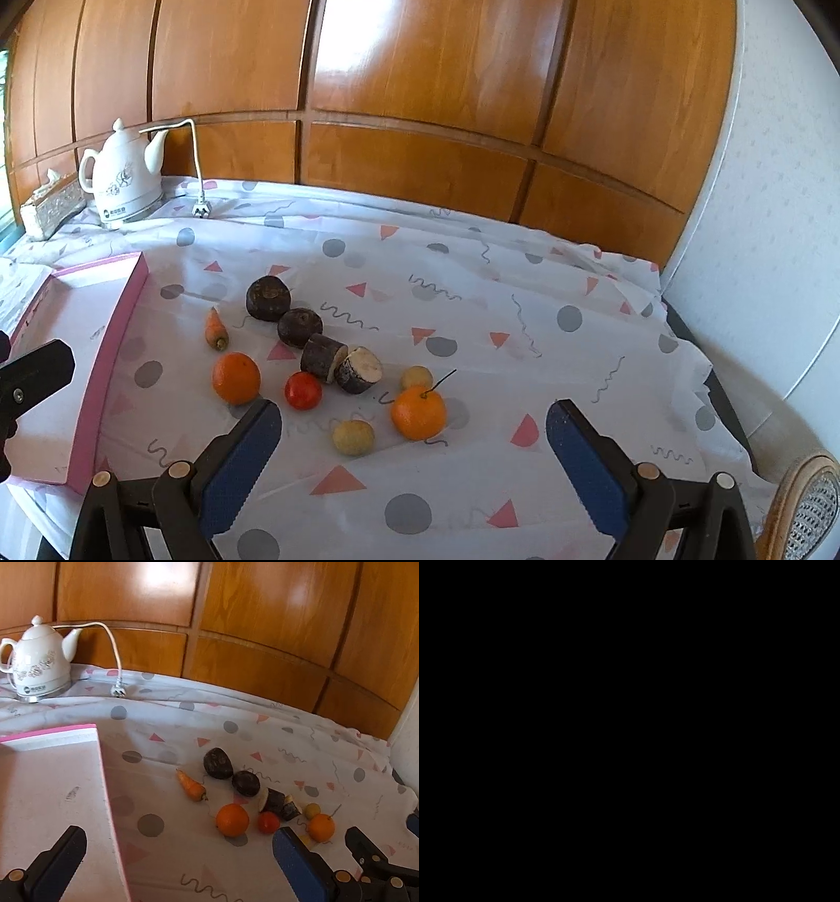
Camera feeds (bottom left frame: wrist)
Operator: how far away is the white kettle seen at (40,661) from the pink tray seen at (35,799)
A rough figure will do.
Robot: roughly 32 cm
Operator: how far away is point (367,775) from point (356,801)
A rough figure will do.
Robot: roughly 7 cm
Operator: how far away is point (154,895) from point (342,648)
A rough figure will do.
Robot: roughly 67 cm
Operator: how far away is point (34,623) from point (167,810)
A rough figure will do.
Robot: roughly 50 cm
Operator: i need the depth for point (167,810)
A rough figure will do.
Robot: roughly 25 cm
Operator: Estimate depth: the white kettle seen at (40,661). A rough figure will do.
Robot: roughly 36 cm
